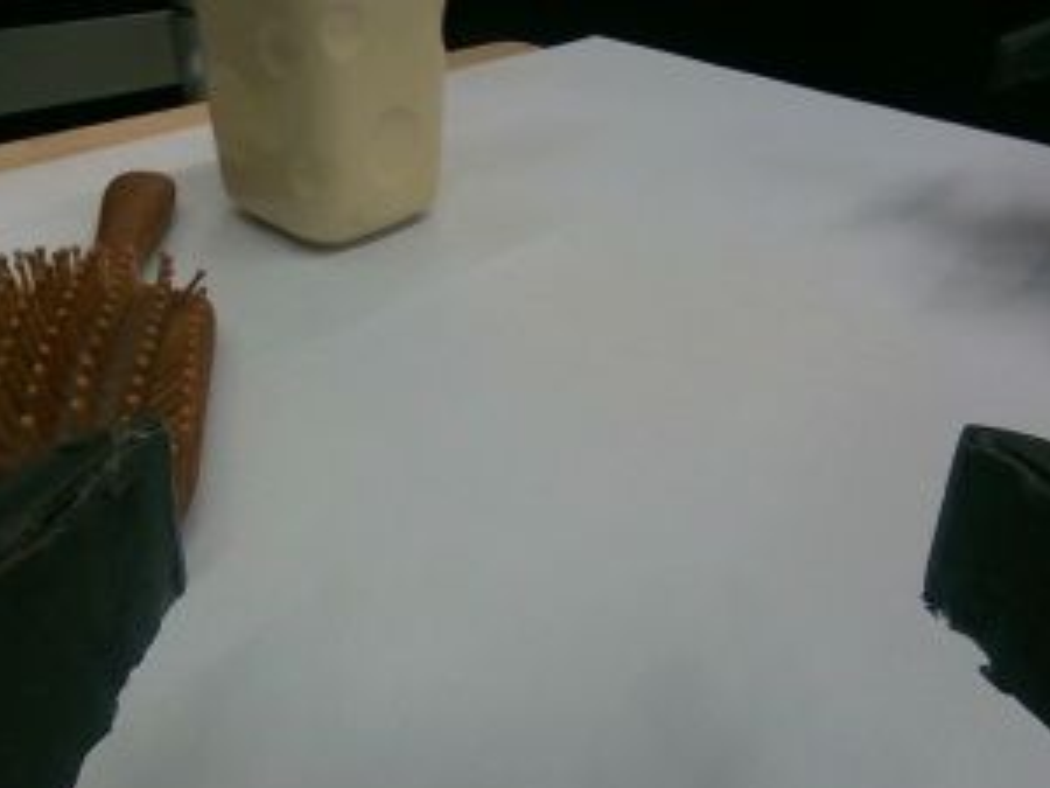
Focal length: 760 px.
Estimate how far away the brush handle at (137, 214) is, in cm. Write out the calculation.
Physical span ≈ 2.9 cm
Edge pixels: (106, 196), (163, 230)
Apparent span = √((163 - 106)² + (230 - 196)²) = 66 px
Distance from the camera = focal length × physical span / apparent span = 760 × 2.9 / 66 = 33.4 cm
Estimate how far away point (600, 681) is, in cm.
17.5
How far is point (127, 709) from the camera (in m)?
0.16
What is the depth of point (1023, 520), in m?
0.07
